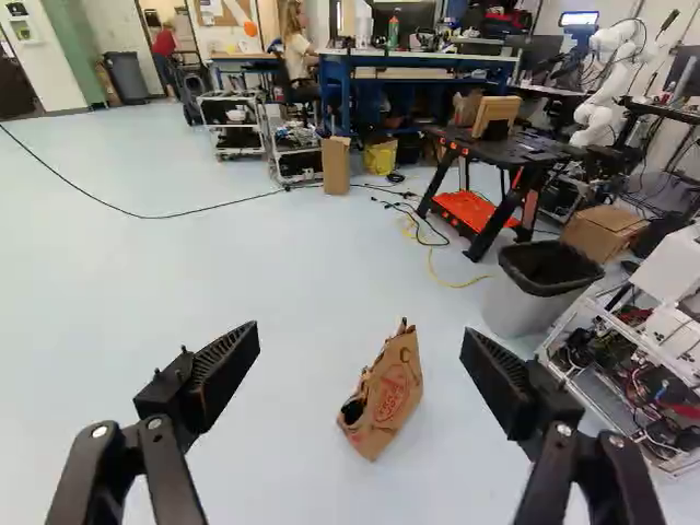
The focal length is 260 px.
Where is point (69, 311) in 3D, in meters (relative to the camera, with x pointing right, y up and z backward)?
(-1.451, -0.195, -1.264)

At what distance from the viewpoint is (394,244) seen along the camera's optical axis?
5.794 feet

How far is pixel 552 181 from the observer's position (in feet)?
6.258

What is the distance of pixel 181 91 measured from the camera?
12.404ft

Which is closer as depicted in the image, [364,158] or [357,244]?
[357,244]

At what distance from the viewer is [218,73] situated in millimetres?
3729

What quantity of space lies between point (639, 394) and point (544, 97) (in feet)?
15.093

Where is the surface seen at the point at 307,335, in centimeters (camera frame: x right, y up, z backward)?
(-23.8, -28.9, -119.9)

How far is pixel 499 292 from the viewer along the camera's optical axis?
1.147m

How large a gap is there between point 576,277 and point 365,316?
936mm

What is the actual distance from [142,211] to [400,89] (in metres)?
2.476

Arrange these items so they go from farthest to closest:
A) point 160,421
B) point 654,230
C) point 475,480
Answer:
point 654,230
point 475,480
point 160,421

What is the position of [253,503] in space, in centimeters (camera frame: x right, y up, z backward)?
(-31.0, -67.4, -74.4)

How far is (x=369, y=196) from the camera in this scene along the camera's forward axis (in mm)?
2316

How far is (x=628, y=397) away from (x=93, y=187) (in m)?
3.913

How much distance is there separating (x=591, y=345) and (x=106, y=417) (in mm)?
1797

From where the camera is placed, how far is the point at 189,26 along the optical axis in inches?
217.95

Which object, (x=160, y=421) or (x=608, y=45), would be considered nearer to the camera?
(x=160, y=421)

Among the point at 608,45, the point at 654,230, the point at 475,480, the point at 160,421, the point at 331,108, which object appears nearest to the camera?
the point at 160,421

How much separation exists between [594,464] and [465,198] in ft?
6.896

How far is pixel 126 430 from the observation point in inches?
4.08

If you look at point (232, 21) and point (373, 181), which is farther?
point (232, 21)

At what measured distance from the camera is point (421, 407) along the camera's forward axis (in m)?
0.962
